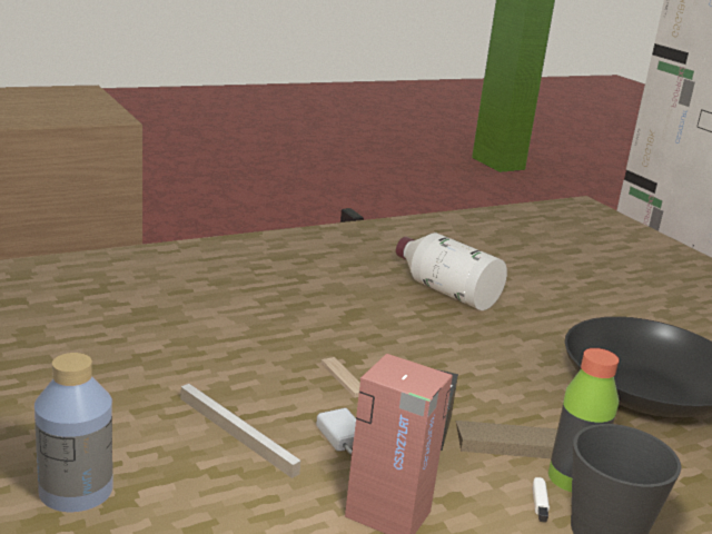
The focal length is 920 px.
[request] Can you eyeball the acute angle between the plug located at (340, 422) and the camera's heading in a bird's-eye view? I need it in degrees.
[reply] 30°
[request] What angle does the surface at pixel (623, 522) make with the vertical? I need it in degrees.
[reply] 9°
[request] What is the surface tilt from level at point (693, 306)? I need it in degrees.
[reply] 0°
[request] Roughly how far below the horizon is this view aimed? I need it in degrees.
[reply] 24°
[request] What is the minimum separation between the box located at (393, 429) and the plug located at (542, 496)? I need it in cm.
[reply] 9.3cm
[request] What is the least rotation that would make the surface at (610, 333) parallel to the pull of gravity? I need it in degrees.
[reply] 40°
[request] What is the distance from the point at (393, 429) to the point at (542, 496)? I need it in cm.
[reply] 17.7cm
